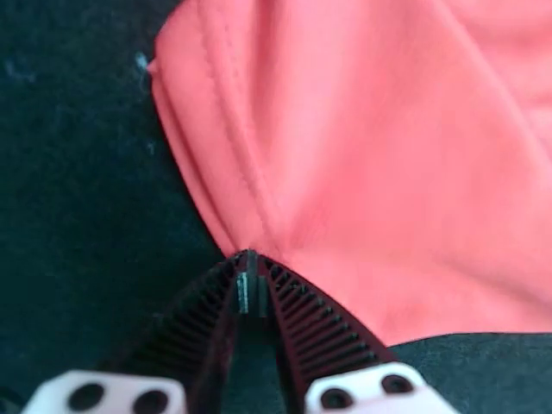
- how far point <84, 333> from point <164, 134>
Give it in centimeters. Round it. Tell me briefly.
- Estimated: 9 centimetres.
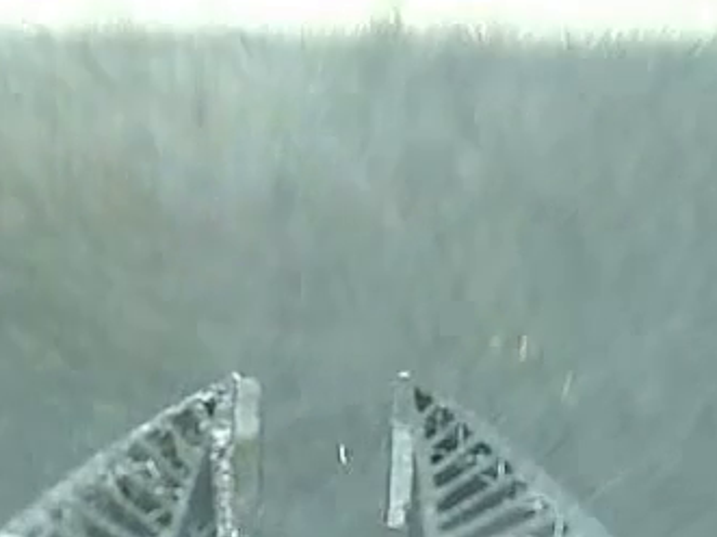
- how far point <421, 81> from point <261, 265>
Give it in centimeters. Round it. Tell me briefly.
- Estimated: 5 centimetres.
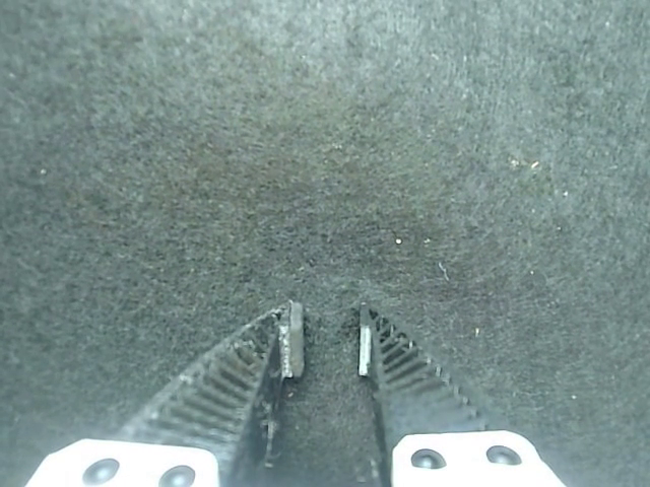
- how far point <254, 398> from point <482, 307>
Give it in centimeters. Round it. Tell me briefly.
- Estimated: 7 centimetres.
